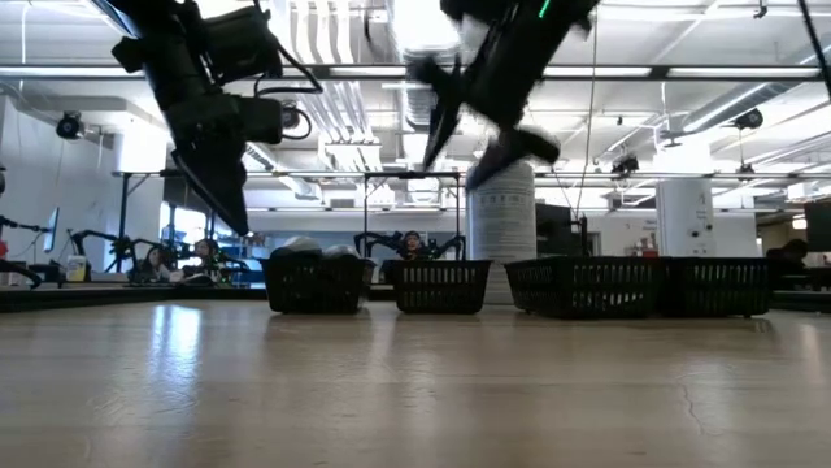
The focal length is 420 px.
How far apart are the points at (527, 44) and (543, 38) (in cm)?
1.6
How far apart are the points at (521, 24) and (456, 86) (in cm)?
9.1
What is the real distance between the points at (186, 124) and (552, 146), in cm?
35.5
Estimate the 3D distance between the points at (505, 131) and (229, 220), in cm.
31.3
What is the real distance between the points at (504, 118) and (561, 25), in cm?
10.3
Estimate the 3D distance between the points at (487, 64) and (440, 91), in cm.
7.0
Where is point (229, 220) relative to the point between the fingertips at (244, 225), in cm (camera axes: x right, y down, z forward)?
-2.5, -0.6, 2.0
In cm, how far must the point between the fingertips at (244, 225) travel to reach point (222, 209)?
4.3
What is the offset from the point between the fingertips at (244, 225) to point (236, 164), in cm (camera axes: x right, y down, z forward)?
0.5, -5.7, -3.1
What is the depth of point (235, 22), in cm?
43.7
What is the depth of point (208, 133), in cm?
37.7
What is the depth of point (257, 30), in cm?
43.9
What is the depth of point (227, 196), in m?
0.396
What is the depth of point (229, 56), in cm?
43.4
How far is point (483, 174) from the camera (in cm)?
46.9
